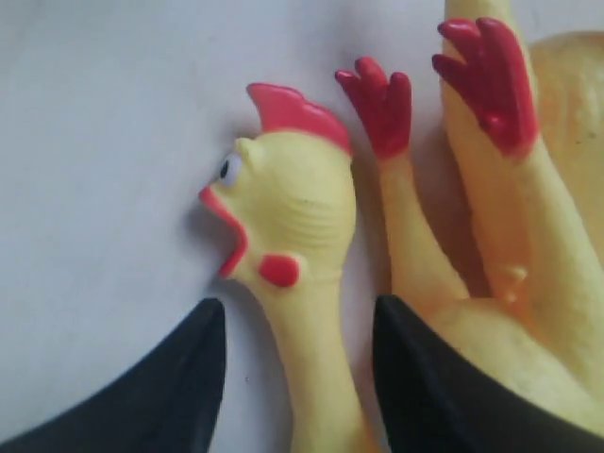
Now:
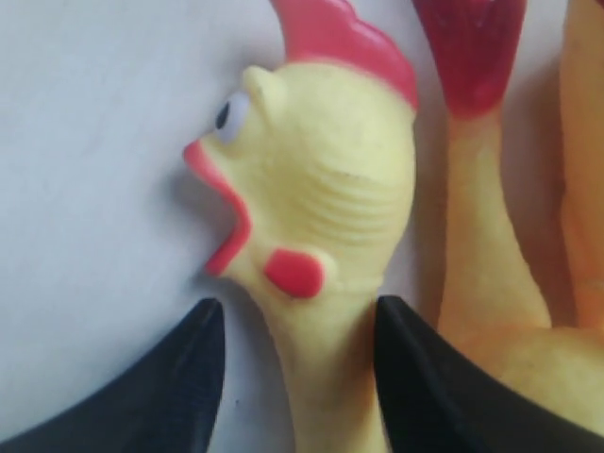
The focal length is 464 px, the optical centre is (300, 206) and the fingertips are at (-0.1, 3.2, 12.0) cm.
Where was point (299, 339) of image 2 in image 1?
[287, 318]
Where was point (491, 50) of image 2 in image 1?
[392, 114]
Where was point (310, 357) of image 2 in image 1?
[296, 331]
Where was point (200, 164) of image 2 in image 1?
[211, 202]
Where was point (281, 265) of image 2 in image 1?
[270, 266]
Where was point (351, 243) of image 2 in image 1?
[316, 246]
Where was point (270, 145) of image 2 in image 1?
[256, 186]
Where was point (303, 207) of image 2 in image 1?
[281, 225]
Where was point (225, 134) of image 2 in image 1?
[226, 181]
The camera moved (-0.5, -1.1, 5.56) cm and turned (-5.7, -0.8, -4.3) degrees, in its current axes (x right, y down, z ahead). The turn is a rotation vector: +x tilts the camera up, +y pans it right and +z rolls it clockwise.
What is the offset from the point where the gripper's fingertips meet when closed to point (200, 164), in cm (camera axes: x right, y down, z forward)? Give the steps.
In image 1: (211, 202)
Lens distortion: small
Without the rotation = (211, 202) rotated by (5.7, 0.8, 4.3) degrees = (219, 149)
Shift in x = 219 - 200 = 19 px
Pixels from centre = 219 - 300 = -81 px
Depth = (focal length · move right - pixels from centre · move ahead) / shift = (464 · (-0.5) - (-81) · 5.56) / 19 = (-232 - (-450.36)) / 19 = 218.36 / 19 = 11.5 cm
Right of the camera = (x - centre x) · depth / focal length = (200 - 300) · 11.5 / 464 = -2.5 cm
Down from the camera = (y - centre y) · depth / focal length = (164 - 206) · 11.5 / 464 = -1.0 cm
From the fingertips = (right, down, depth) - fingertips = (-2.5, -1.0, 11.5) - (-0.1, 3.2, 12.0) = (-2.4, -4.2, -0.5) cm
If I closed now, would that point be between the fingertips? no
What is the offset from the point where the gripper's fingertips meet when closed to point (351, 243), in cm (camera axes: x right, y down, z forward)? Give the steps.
In image 1: (316, 246)
Lens distortion: small
Without the rotation = (316, 246) rotated by (5.7, 0.8, 4.3) degrees = (321, 201)
Shift in y = 201 - 243 = -42 px
Pixels from centre = 201 - 206 = -5 px
Depth = (focal length · move down - pixels from centre · move ahead) / shift = (464 · (-1.1) - (-5) · 5.56) / (-42) = (-510.4 - (-27.8)) / (-42) = -482.6 / (-42) = 11.5 cm
Right of the camera = (x - centre x) · depth / focal length = (351 - 300) · 11.5 / 464 = 1.3 cm
Down from the camera = (y - centre y) · depth / focal length = (243 - 206) · 11.5 / 464 = 0.9 cm
From the fingertips = (right, down, depth) - fingertips = (1.3, 0.9, 11.5) - (-0.1, 3.2, 12.0) = (1.4, -2.3, -0.5) cm
If I closed now, would that point be between the fingertips? no
